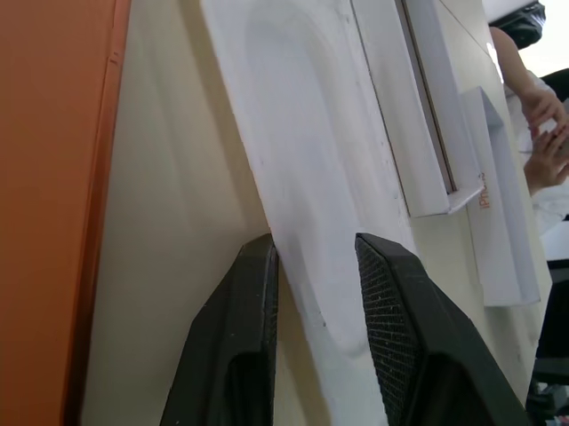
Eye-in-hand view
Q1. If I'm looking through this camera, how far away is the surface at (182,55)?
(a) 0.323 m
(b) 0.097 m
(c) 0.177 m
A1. b

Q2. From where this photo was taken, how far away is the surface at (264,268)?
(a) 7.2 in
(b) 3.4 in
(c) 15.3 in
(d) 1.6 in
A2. b

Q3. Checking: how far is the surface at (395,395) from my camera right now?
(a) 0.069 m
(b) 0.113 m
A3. a

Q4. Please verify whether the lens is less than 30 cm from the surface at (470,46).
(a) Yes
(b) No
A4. b

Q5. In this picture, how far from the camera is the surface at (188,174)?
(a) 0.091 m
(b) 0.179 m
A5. a

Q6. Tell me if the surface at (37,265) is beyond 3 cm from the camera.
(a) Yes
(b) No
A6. a

